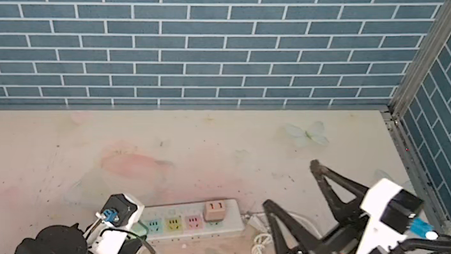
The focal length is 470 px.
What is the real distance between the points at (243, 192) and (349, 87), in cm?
43.8
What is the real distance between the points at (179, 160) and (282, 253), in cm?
59.6
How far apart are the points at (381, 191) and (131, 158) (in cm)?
71.5
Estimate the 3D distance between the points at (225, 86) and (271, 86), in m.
0.118
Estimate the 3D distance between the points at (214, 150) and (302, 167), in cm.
21.1
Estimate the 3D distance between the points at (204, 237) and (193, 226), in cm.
3.2
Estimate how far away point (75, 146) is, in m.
1.164
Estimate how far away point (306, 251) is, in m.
0.494
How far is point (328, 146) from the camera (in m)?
1.168
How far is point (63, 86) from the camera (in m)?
1.227
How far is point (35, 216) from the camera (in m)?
1.047
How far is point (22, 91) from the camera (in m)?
1.236
